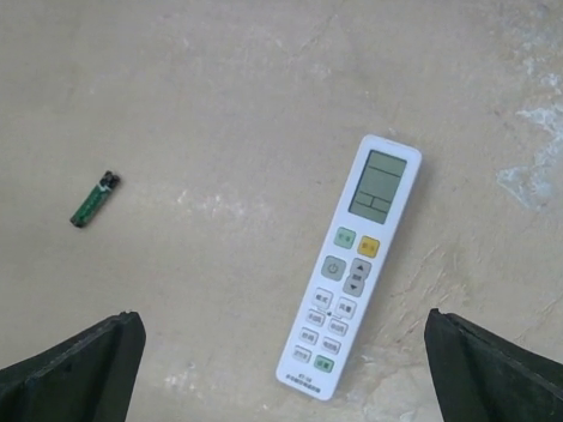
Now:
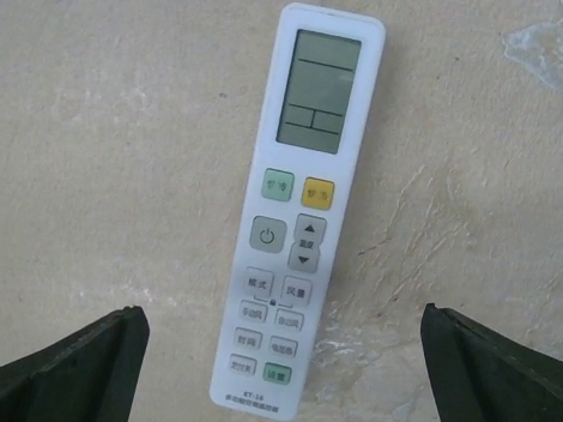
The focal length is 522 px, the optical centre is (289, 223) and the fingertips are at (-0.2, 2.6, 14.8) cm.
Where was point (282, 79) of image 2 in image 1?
[356, 176]
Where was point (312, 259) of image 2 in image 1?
[358, 287]
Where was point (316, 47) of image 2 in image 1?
[380, 161]
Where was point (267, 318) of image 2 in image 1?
[324, 323]
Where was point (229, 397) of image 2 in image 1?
[288, 376]
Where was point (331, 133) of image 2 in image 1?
[382, 212]
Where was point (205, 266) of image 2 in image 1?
[287, 288]
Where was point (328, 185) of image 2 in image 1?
[376, 242]
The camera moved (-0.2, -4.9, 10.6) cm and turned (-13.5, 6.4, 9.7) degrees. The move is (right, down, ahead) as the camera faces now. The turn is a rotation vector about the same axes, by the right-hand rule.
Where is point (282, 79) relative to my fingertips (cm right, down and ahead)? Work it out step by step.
In image 1: (356, 176)
Lens distortion: small
Without the rotation = (356, 176) rotated by (13.5, -6.4, -9.7) degrees = (279, 42)
Shift in y = 42 − 79 = -37 px
Pixels from centre = 42 − 223 = -181 px
Depth = (focal length × move down − pixels from centre × move ahead) ÷ shift = (522 × (-4.9) − (-181) × 10.6) ÷ (-37) = (-2557.8 − (-1918.6)) ÷ (-37) = -639.2 ÷ (-37) = 17.3 cm
Right of the camera = (x − centre x) × depth ÷ focal length = (282 − 289) × 17.3 ÷ 522 = -0.2 cm
Down from the camera = (y − centre y) × depth ÷ focal length = (79 − 223) × 17.3 ÷ 522 = -4.8 cm
Offset = (right, down, depth) − fingertips = (-0.2, -4.8, 17.3) − (-0.2, 2.6, 14.8) = (0.0, -7.4, 2.5) cm
Between the fingers? no
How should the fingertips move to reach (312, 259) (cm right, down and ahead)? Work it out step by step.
In image 1: (358, 287)
Lens distortion: small
Without the rotation = (358, 287) rotated by (13.5, -6.4, -9.7) degrees = (299, 156)
Shift in y = 156 − 259 = -103 px
Pixels from centre = 156 − 223 = -67 px
Depth = (focal length × move down − pixels from centre × move ahead) ÷ shift = (522 × (-4.9) − (-67) × 10.6) ÷ (-103) = (-2557.8 − (-710.2)) ÷ (-103) = -1847.6 ÷ (-103) = 17.9 cm
Right of the camera = (x − centre x) × depth ÷ focal length = (312 − 289) × 17.9 ÷ 522 = 0.8 cm
Down from the camera = (y − centre y) × depth ÷ focal length = (259 − 223) × 17.9 ÷ 522 = 1.2 cm
Offset = (right, down, depth) − fingertips = (0.8, 1.2, 17.9) − (-0.2, 2.6, 14.8) = (1.0, -1.4, 3.1) cm
Between the fingers? no
